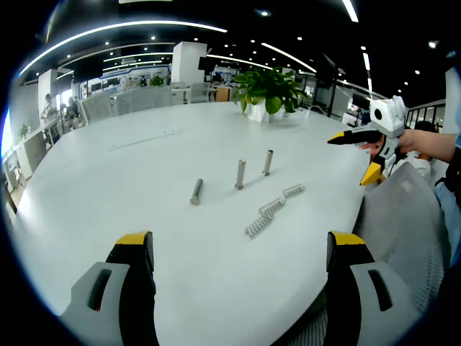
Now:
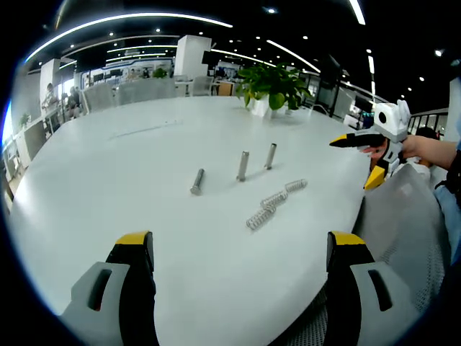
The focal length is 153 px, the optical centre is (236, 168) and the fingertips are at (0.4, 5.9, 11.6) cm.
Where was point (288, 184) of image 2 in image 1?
[286, 189]
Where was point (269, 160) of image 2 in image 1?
[266, 166]
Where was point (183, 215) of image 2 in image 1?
[182, 225]
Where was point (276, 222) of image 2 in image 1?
[275, 228]
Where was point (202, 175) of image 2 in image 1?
[200, 185]
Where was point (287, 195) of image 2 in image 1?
[284, 201]
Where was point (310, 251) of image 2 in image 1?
[310, 256]
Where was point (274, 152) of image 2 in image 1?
[271, 158]
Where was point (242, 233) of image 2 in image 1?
[240, 241]
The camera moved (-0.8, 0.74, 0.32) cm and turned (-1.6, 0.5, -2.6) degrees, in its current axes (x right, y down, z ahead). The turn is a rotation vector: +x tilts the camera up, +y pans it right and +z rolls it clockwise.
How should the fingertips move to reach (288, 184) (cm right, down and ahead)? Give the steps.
In image 1: (286, 189)
Lens distortion: small
With the camera's turn undone = (286, 189) rotated by (1.6, -0.5, 2.6) degrees = (283, 187)
Parallax in x = 283 - 288 = -5 px, too small to triangulate
Estimated depth ≈ 28.3 cm
Right of the camera ≈ 10.1 cm
Down from the camera ≈ 3.0 cm
From the fingertips = (right, down, depth) - fingertips = (10.1, 3.0, 28.3) - (0.4, 5.9, 11.6) = (9.7, -2.9, 16.7) cm
Between the fingers? no
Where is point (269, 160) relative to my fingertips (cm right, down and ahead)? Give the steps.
In image 1: (266, 166)
Lens distortion: small
With the camera's turn undone = (266, 166) rotated by (1.6, -0.5, 2.6) degrees = (265, 163)
Parallax in x = 265 - 269 = -4 px, too small to triangulate
Estimated depth ≈ 32.8 cm
Right of the camera = (x - centre x) · depth / focal length = (269 - 236) · 32.8 / 153 = 7.1 cm
Down from the camera = (y - centre y) · depth / focal length = (160 - 168) · 32.8 / 153 = -1.7 cm
From the fingertips = (right, down, depth) - fingertips = (7.1, -1.7, 32.8) - (0.4, 5.9, 11.6) = (6.7, -7.6, 21.2) cm
Between the fingers? no
